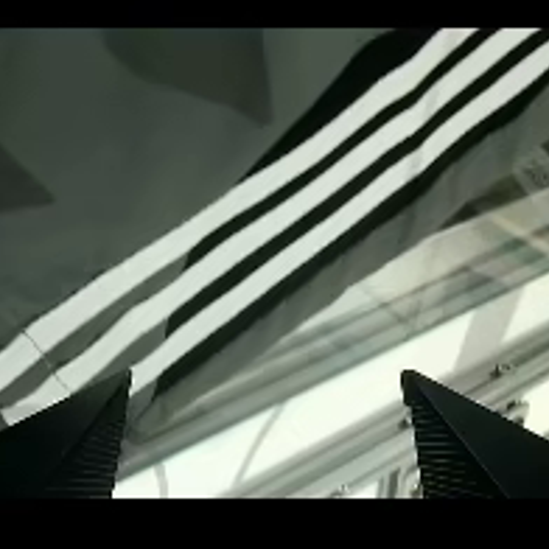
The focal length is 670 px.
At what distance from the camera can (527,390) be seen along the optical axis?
0.476 meters

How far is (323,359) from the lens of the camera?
32.9 cm

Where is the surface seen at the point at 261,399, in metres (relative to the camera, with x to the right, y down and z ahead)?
(-0.006, 0.059, 0.319)

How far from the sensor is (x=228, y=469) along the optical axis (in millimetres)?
333

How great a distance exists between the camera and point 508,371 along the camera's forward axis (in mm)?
443

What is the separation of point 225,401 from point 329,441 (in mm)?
89

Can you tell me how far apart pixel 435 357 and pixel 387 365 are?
0.037 metres

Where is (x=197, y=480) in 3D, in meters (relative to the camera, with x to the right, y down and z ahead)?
(-0.037, 0.099, 0.322)

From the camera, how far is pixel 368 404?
0.372 metres

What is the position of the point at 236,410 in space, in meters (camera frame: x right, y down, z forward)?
(-0.018, 0.063, 0.313)

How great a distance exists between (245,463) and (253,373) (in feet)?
0.196

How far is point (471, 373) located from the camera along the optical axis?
0.417m

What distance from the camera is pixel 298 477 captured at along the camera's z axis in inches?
14.63

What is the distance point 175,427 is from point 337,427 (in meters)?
0.107

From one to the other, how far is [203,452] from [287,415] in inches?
1.86

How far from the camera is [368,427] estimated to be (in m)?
0.384

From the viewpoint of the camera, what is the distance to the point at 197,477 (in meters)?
0.321
